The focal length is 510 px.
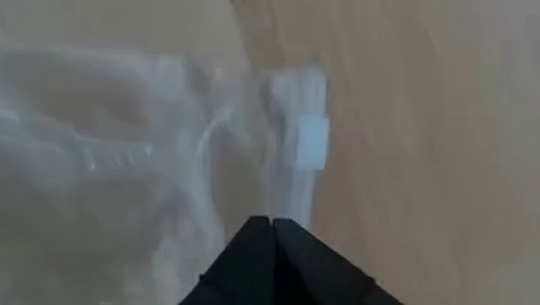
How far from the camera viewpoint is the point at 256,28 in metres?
0.136

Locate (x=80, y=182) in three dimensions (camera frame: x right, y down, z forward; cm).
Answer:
(-5.0, 0.8, 12.8)

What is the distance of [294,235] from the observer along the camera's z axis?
0.093 metres

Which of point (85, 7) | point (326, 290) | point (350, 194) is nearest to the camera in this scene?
point (326, 290)

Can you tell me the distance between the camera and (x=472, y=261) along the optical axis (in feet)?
0.521

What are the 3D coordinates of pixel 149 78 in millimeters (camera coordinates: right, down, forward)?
(-32, -19, 130)

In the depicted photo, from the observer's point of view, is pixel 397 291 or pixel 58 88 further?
pixel 397 291

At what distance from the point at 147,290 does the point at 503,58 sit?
12.4 cm

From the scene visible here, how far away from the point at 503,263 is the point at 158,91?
0.117m

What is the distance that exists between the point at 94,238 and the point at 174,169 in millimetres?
28

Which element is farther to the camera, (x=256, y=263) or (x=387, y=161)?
(x=387, y=161)

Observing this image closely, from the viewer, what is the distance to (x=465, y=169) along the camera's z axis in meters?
0.156

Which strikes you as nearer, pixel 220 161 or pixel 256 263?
pixel 256 263

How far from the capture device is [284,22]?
0.452 feet

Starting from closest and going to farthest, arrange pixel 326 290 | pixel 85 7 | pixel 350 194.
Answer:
pixel 326 290 < pixel 85 7 < pixel 350 194

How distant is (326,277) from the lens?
0.076 metres

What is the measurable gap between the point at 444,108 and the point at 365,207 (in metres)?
0.037

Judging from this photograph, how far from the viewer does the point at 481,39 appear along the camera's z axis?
0.506ft

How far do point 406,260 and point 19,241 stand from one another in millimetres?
109

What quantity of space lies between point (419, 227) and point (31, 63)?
0.117 metres

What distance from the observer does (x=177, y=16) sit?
0.427 ft

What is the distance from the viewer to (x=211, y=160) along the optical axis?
137 mm

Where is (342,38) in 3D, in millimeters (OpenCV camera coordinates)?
(20, -32, 143)
